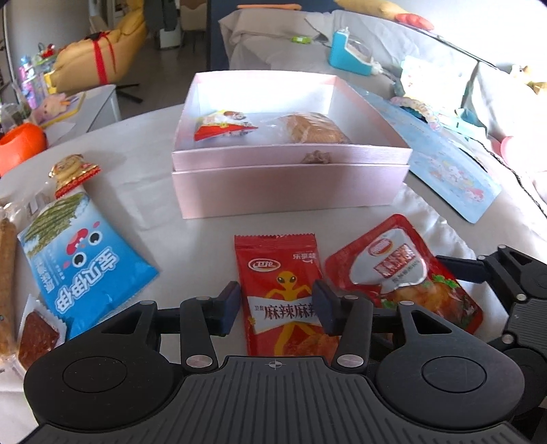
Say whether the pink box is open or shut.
open at the top

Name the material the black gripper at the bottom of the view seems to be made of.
black plastic

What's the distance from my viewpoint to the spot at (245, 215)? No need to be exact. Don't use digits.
Eight inches

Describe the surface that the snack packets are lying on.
They are lying on a light-coloured tabletop.

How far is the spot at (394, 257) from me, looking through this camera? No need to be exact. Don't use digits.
Seven inches

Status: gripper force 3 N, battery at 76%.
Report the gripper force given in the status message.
3 N

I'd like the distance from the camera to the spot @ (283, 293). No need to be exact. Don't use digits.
Six inches

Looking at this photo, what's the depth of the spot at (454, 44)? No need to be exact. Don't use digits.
Twenty-five inches

